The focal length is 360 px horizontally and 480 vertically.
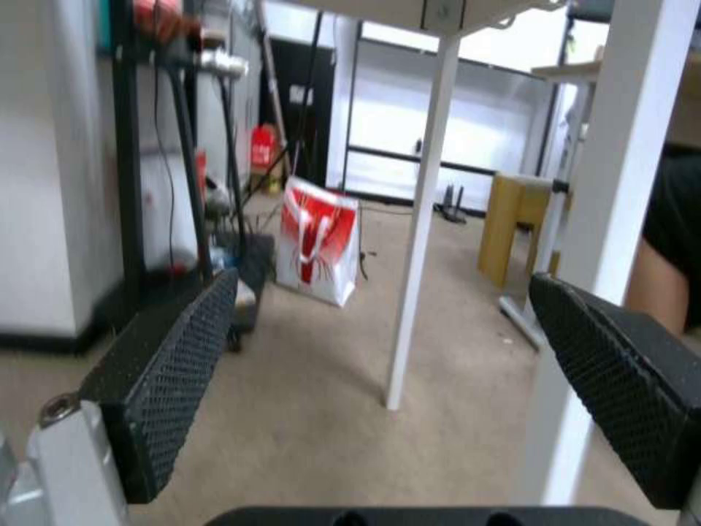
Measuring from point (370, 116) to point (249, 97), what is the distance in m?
0.990

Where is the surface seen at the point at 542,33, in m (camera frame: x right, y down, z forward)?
(1.338, -1.219, 2.489)

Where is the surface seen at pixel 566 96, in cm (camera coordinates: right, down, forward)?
(162.6, -95.6, 268.6)

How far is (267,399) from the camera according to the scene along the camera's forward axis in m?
0.886

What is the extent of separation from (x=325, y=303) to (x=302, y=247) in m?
0.181

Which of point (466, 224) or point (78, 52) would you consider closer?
point (78, 52)

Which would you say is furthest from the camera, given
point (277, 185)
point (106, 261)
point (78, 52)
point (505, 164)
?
point (505, 164)

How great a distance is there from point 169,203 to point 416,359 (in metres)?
0.828

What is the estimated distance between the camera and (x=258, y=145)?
2425 millimetres

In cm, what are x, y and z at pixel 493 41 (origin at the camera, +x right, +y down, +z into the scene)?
(99.2, -117.9, 249.2)

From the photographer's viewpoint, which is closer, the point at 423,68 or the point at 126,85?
the point at 126,85

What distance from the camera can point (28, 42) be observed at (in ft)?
2.368

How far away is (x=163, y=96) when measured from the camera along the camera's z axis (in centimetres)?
105.4

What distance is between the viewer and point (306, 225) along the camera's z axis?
130.2 centimetres

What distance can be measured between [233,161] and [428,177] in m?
0.964

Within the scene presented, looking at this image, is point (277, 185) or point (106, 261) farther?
point (277, 185)

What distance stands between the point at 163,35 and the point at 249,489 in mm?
818

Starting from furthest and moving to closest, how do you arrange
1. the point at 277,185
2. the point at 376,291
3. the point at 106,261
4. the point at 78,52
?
the point at 277,185, the point at 376,291, the point at 106,261, the point at 78,52

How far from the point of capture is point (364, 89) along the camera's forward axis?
281.6cm

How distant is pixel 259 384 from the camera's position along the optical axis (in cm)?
92.2

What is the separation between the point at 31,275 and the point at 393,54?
2.543 meters

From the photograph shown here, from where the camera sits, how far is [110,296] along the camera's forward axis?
99.9 cm

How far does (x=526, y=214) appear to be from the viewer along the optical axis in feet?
5.660
